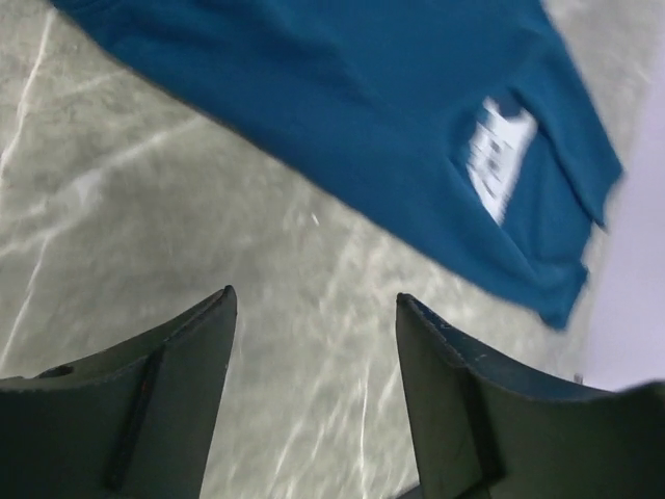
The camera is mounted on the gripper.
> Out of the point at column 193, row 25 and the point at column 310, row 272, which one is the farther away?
The point at column 310, row 272
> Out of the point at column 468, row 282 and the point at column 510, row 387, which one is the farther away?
The point at column 468, row 282
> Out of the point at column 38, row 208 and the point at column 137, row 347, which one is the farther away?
The point at column 38, row 208
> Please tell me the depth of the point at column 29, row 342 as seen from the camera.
~16 centimeters
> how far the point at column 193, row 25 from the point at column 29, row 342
~15 centimeters
